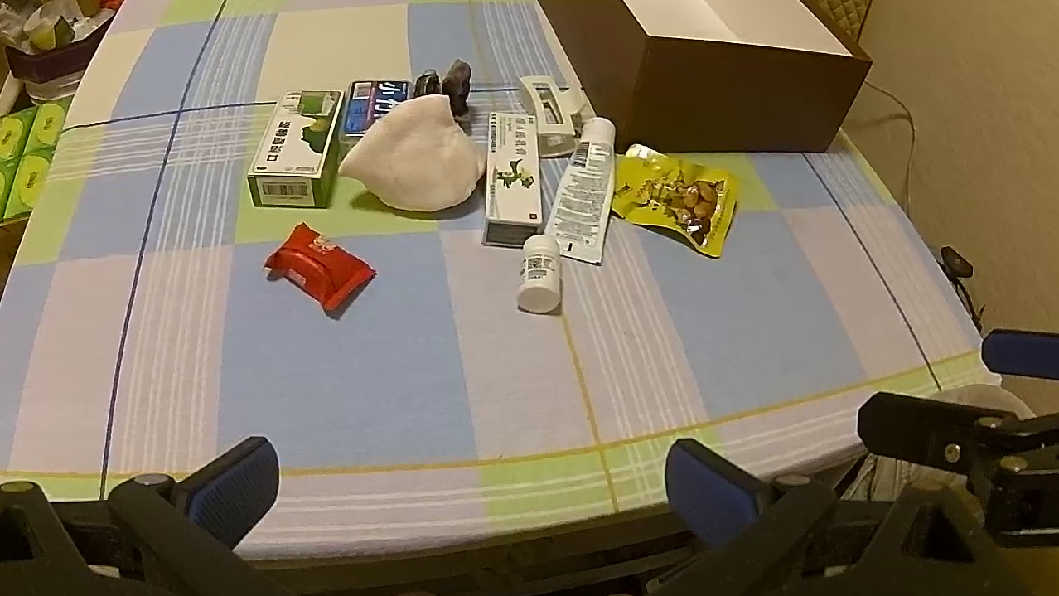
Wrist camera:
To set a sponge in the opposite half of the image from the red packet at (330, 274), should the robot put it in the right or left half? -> right
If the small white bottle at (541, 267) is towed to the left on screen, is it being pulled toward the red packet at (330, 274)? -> yes
